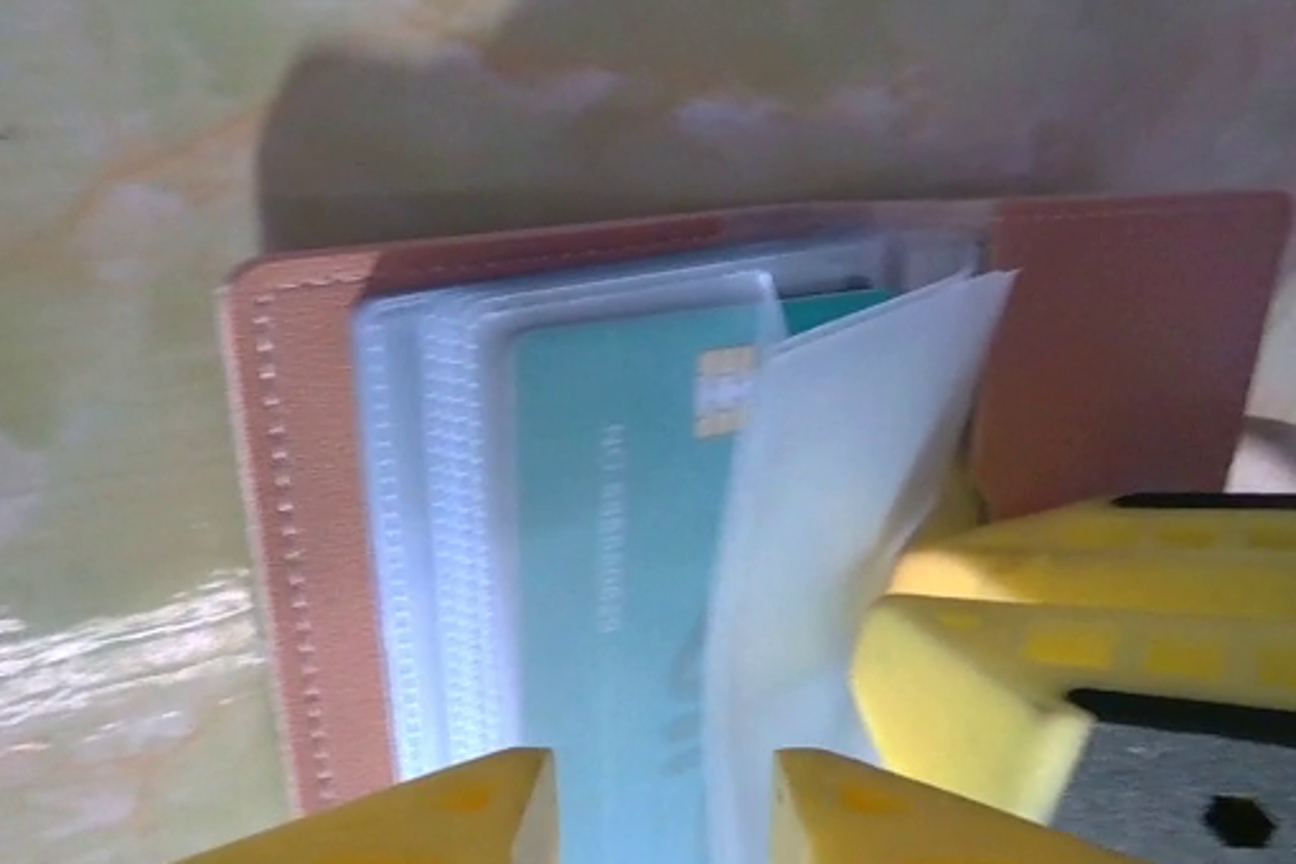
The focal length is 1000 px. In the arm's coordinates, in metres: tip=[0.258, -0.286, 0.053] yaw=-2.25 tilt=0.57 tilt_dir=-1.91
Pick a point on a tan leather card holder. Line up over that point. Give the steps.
Tan leather card holder: pixel (1134, 324)
Going straight down, the gripper lands at: (541, 610)
Error right in the picture ≈ 0.099 m
Error up in the picture ≈ 0.024 m
Picture right, in the arm's axes = (cos(yaw), sin(yaw)) = (cos(-2.25), sin(-2.25)) = (-0.628, -0.778)
Picture up, in the arm's axes = (-sin(yaw), cos(yaw)) = (0.778, -0.628)
Move = error right · picture right + error up · picture up = 0.099 · (-0.628, -0.778) + 0.024 · (0.778, -0.628) = (-0.044, -0.092) m
New position = tip + move = (0.258, -0.286) + (-0.044, -0.092) = (0.214, -0.378) m
Distance to move = √((-0.044)² + (-0.092)²) = 0.102 m
Lined up before moving (within 0.02 m)? 0.102 ≥ 0.02, so no
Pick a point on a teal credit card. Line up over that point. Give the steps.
Teal credit card: pixel (613, 603)
Going straight down, the gripper lands at: (541, 610)
Error right in the picture ≈ 0.009 m
Error up in the picture ≈ -0.002 m
Picture right, in the arm's axes = (cos(yaw), sin(yaw)) = (cos(-2.25), sin(-2.25)) = (-0.628, -0.778)
Picture up, in the arm's axes = (-sin(yaw), cos(yaw)) = (0.778, -0.628)
Move = error right · picture right + error up · picture up = 0.009 · (-0.628, -0.778) + (-0.002) · (0.778, -0.628) = (-0.007, -0.006) m
New position = tip + move = (0.258, -0.286) + (-0.007, -0.006) = (0.251, -0.292) m
Distance to move = √((-0.007)² + (-0.006)²) = 0.009 m
Lined up before moving (within 0.02 m)? 0.009 < 0.02, so yes
